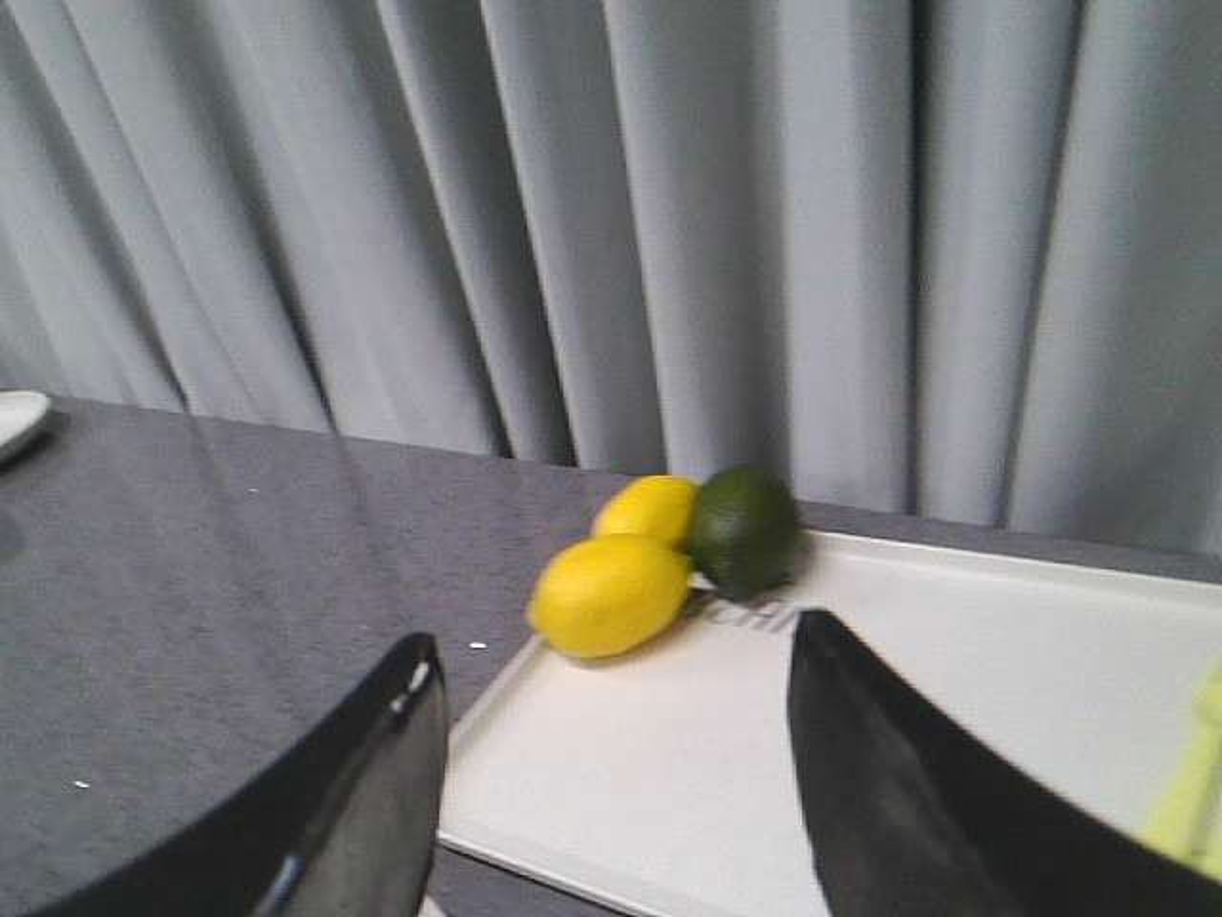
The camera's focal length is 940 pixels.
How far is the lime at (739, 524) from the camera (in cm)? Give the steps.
True size ≈ 7.1 cm
Edges: (717, 473), (767, 587)
Apparent size = √((767 − 717)² + (587 − 473)²) = 124 px
Distance = focal length × true size ÷ apparent size = 940 × 7.1 ÷ 124 = 53.8 cm
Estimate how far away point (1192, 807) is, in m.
0.378
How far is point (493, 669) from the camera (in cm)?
54.0
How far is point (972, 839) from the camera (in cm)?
6.7
